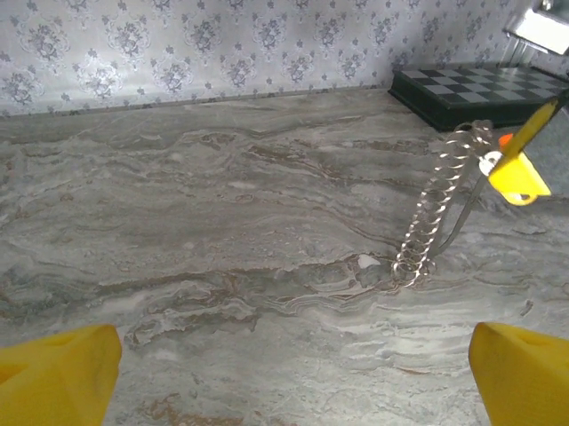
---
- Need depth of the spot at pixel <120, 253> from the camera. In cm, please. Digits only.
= 33.7
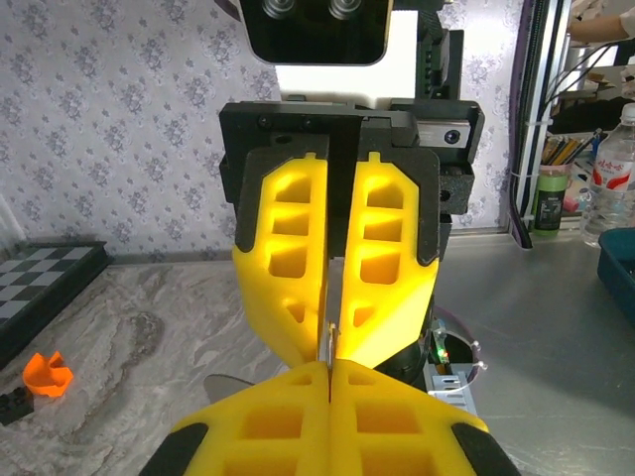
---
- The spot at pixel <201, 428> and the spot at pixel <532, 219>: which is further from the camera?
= spot at pixel <532, 219>
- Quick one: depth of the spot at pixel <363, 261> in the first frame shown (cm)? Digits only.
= 34.8
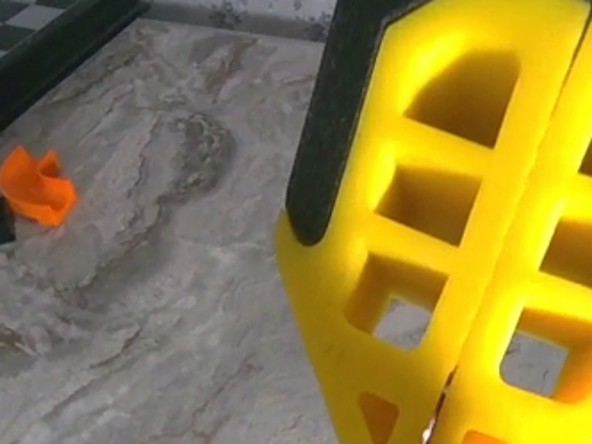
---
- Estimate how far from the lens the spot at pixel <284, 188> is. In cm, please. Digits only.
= 53.8
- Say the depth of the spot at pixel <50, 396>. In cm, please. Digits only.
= 41.6
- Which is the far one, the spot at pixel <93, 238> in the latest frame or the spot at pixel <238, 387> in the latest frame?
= spot at pixel <93, 238> in the latest frame
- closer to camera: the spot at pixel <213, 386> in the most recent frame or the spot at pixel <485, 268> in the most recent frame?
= spot at pixel <485, 268> in the most recent frame
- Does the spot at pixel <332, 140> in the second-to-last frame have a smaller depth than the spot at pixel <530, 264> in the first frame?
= yes
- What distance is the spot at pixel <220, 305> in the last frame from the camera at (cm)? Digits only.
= 45.7
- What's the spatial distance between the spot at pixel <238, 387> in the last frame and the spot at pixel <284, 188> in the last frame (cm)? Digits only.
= 18.0
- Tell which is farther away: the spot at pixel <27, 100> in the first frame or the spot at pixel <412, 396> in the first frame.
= spot at pixel <27, 100> in the first frame
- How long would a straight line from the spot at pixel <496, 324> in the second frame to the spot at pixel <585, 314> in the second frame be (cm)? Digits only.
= 12.3
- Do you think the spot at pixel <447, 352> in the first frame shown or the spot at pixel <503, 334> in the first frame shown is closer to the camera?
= spot at pixel <503, 334> in the first frame shown
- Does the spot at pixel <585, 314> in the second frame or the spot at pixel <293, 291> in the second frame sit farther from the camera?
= spot at pixel <585, 314> in the second frame
